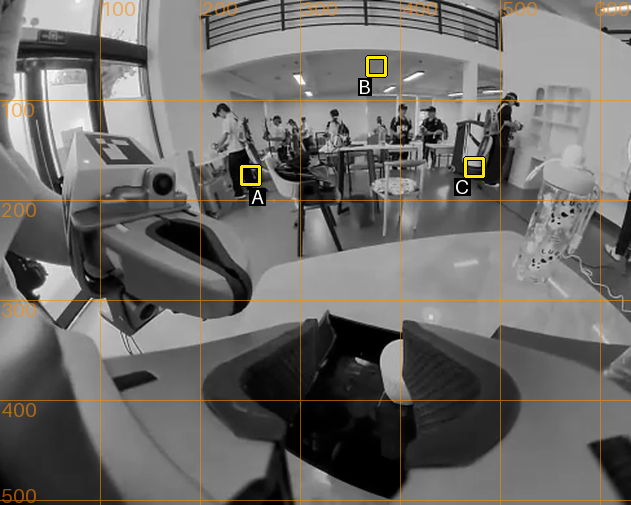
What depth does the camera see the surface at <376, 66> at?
About 2.73 metres.
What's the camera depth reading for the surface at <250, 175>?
About 3.10 metres.
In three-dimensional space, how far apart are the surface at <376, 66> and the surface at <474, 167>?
About 2.84 metres.
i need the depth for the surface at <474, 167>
About 2.41 metres.
